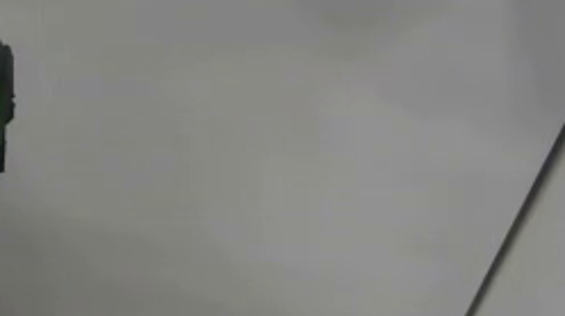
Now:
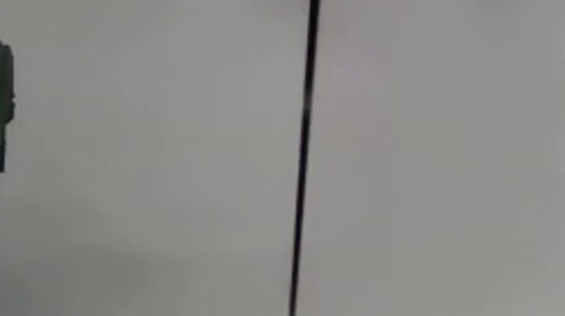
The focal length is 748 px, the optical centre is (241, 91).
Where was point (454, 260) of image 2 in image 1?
out of view
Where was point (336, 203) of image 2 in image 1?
out of view
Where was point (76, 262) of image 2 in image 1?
[207, 310]
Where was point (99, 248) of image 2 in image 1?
[236, 304]
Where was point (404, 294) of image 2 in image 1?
out of view
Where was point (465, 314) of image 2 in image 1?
out of view
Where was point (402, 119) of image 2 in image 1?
out of view
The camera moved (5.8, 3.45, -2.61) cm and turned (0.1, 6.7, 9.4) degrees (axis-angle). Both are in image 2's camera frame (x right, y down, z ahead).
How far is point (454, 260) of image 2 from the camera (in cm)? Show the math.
In image 1: out of view, so can't triangulate
Estimated depth ~ 48.1 cm
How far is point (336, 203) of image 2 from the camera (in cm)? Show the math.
In image 1: out of view, so can't triangulate
Estimated depth ~ 43.7 cm
